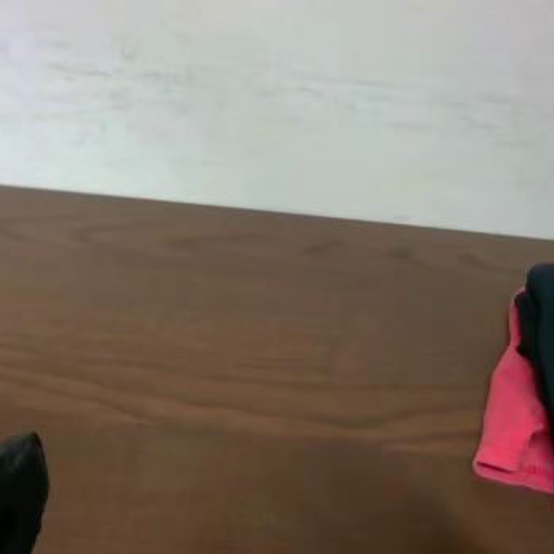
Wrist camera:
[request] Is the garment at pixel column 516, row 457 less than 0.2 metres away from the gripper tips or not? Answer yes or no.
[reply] no
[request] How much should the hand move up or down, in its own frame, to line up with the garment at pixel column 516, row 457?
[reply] down by 0.153 metres
